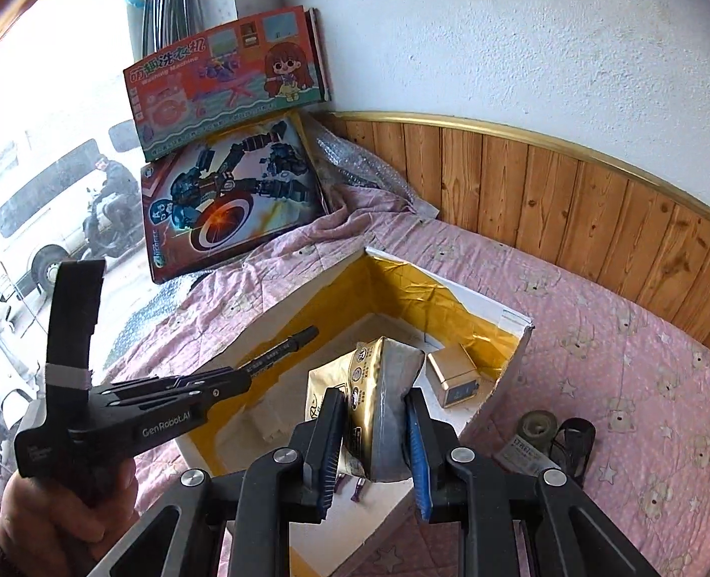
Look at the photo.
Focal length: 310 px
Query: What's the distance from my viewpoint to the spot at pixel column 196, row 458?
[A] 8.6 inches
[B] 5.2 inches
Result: A
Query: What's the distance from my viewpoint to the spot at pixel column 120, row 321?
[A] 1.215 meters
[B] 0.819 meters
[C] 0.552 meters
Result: C
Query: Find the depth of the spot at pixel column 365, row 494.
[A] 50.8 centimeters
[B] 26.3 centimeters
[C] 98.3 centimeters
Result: B
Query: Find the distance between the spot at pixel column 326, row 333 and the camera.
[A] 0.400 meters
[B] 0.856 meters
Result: A
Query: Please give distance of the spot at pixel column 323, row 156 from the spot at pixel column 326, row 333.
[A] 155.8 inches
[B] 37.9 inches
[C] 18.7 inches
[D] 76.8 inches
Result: C
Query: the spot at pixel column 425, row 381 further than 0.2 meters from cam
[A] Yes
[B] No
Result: A
